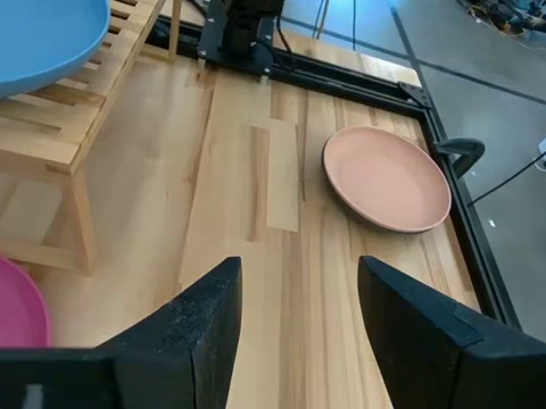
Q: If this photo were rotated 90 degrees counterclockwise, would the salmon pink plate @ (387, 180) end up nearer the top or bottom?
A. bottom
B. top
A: B
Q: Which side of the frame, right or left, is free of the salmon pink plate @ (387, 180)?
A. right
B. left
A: B
